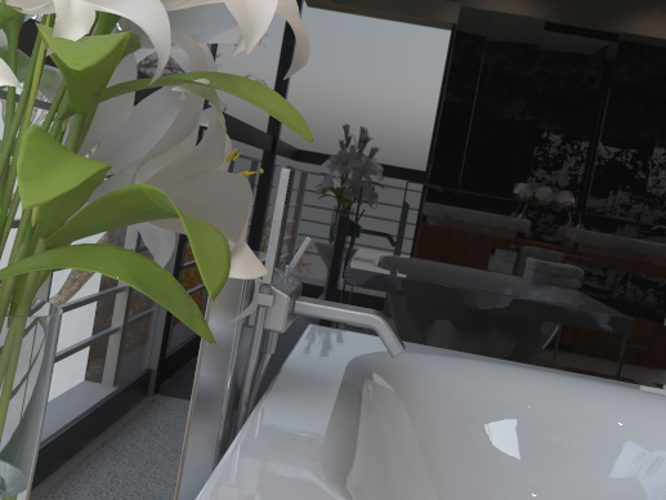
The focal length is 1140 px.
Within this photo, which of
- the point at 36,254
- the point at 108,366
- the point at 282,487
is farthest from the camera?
the point at 108,366

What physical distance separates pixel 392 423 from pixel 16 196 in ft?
5.74

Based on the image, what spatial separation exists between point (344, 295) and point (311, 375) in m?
1.95

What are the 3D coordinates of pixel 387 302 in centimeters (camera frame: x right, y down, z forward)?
(19, 19, 411)

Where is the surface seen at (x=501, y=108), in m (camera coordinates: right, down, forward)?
(0.59, -0.50, 4.06)

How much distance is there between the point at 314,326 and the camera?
291 cm

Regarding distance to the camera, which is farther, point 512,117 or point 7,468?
point 512,117

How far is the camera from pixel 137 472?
3111 millimetres

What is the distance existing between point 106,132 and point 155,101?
5 cm

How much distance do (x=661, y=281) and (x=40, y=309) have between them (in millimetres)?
3461

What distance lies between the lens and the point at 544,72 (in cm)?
404

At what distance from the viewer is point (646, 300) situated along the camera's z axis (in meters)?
4.06

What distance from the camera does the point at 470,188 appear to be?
4.07 metres

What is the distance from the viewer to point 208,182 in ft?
2.66

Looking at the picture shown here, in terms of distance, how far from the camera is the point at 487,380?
2.74 meters

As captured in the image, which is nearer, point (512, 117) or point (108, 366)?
point (512, 117)

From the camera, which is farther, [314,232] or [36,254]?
[314,232]

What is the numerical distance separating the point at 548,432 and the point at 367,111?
1.69 m

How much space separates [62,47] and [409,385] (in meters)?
2.06

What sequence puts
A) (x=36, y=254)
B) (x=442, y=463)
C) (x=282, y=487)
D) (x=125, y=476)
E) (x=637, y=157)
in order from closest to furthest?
(x=36, y=254)
(x=282, y=487)
(x=442, y=463)
(x=125, y=476)
(x=637, y=157)

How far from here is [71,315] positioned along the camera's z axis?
3.70m

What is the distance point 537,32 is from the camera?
13.2ft

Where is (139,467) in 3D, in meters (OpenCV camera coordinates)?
(-0.54, 0.61, 3.17)
